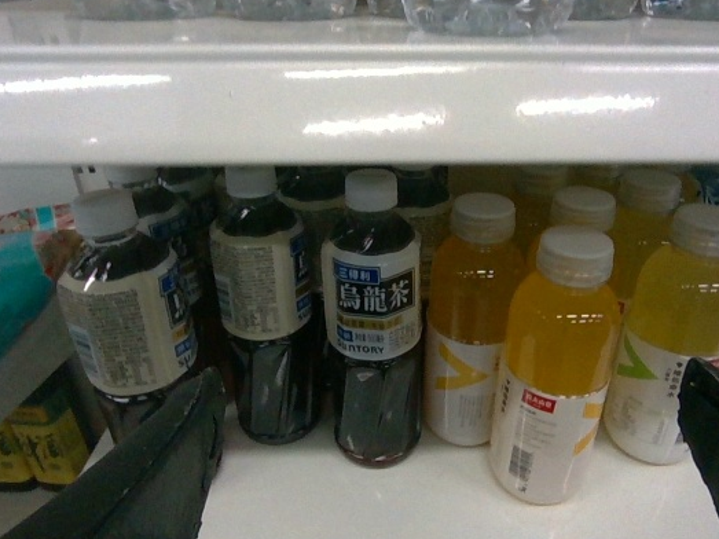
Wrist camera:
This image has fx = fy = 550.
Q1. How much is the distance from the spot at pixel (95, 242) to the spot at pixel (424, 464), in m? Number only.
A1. 0.260

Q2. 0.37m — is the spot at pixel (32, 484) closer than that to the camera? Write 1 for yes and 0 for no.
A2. 0

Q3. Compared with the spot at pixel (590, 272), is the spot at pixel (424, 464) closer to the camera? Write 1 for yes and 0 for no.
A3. 0

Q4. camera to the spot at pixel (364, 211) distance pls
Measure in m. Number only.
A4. 0.316

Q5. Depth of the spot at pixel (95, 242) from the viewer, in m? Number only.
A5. 0.301

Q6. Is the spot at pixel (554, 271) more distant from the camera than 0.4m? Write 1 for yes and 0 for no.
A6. 0

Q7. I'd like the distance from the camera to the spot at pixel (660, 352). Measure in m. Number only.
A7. 0.335

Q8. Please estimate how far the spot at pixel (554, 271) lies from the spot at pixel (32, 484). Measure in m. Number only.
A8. 0.528

